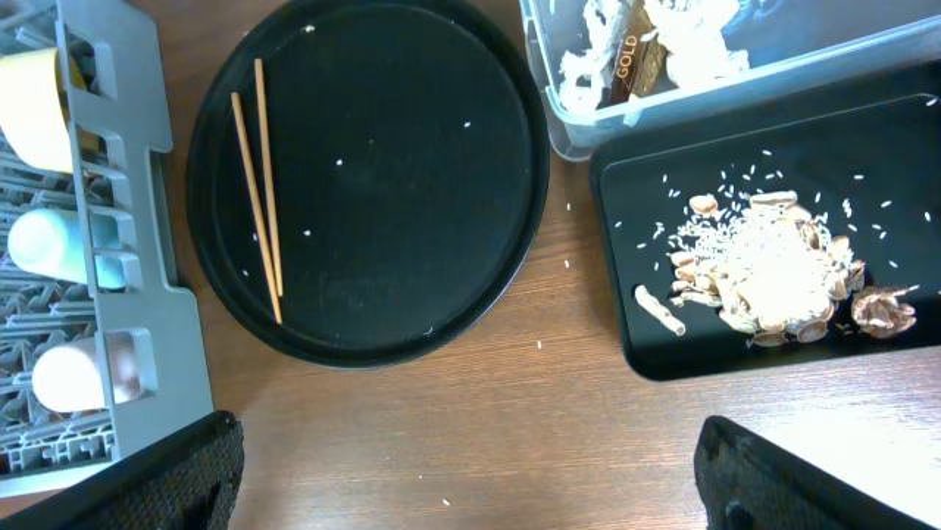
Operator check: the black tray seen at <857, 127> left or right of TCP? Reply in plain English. The black tray seen at <857, 127> lies to the gripper's right.
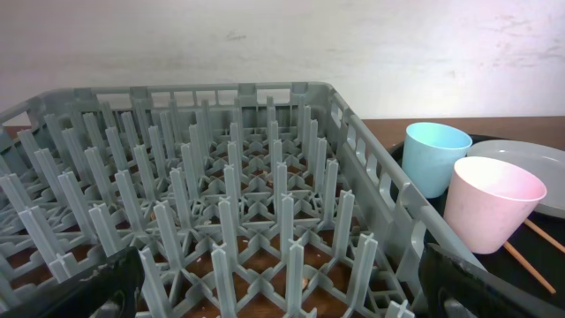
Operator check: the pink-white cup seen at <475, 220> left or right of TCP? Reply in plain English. The pink-white cup seen at <475, 220> lies to the gripper's right.
